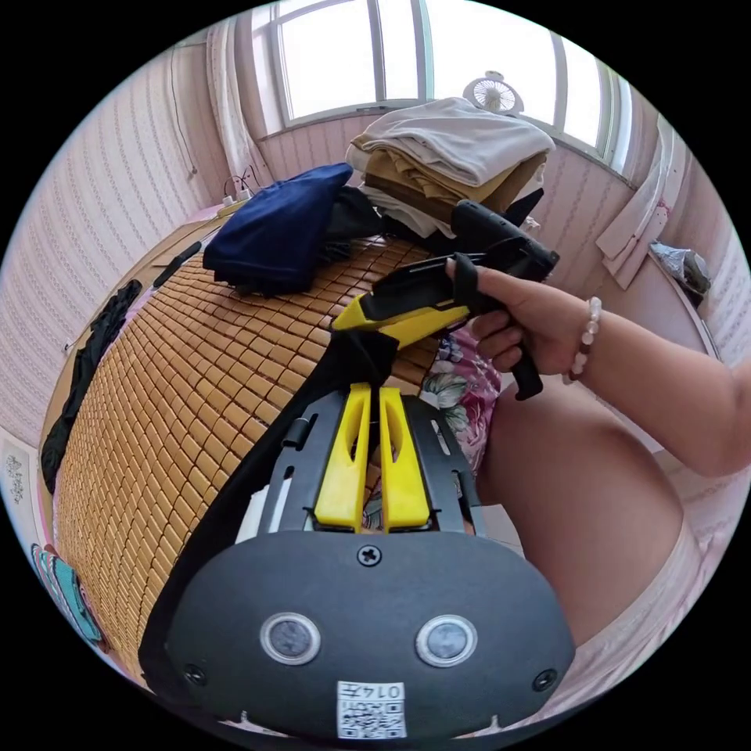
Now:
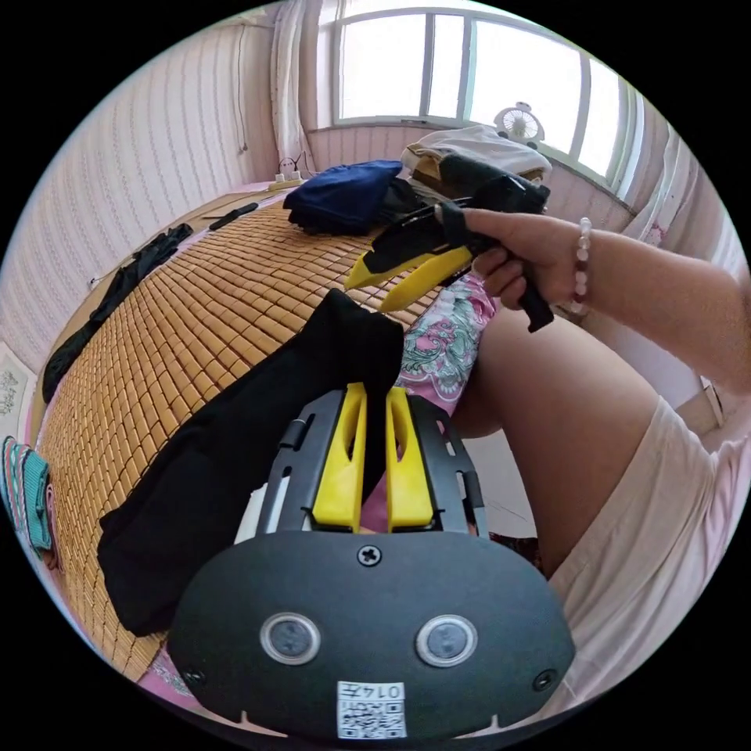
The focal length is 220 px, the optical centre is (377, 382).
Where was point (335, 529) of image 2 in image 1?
on the gripper
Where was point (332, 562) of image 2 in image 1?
on the gripper
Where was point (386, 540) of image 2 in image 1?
on the gripper
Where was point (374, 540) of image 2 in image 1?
on the gripper
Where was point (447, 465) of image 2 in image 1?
on the gripper
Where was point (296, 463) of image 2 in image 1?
on the gripper
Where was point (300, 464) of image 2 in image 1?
on the gripper
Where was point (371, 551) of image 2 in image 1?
on the gripper
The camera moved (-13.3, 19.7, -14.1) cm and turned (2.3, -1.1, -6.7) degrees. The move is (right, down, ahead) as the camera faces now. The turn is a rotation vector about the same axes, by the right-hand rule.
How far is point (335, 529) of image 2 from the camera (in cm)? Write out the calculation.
Same point in image 1: it moves with the camera, so can't triangulate
Depth by eye ≈ 5.8 cm
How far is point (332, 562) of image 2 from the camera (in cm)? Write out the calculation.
Same point in image 1: it moves with the camera, so can't triangulate
Depth by eye ≈ 4.2 cm
